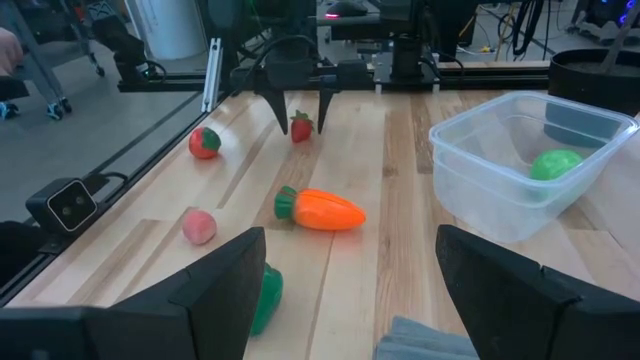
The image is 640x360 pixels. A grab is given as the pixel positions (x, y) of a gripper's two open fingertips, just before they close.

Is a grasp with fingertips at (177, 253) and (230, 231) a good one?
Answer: No

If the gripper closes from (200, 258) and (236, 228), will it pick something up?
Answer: No

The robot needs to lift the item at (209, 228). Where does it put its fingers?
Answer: [[174, 243], [226, 222]]

